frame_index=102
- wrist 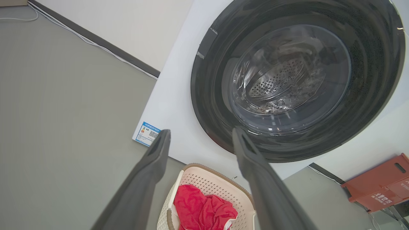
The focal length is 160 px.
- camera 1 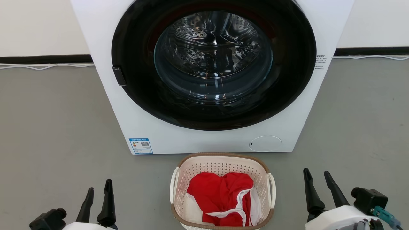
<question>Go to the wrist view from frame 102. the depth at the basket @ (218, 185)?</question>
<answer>0.610 m</answer>
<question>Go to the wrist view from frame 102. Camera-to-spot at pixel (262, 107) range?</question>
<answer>0.538 m</answer>
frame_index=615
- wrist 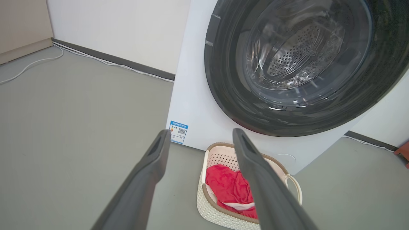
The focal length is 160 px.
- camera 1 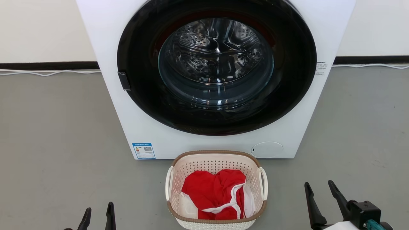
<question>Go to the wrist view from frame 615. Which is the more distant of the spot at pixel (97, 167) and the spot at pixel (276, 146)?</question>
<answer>The spot at pixel (276, 146)</answer>
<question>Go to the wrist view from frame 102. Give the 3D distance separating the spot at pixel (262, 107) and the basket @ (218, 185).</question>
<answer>0.341 m</answer>
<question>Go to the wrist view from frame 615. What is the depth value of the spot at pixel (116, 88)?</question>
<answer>0.888 m</answer>
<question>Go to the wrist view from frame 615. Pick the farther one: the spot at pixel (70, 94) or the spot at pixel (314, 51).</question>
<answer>The spot at pixel (70, 94)</answer>
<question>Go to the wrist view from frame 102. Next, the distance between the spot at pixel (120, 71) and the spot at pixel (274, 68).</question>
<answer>0.848 m</answer>
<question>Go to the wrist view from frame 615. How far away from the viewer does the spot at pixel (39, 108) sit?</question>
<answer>0.644 m</answer>
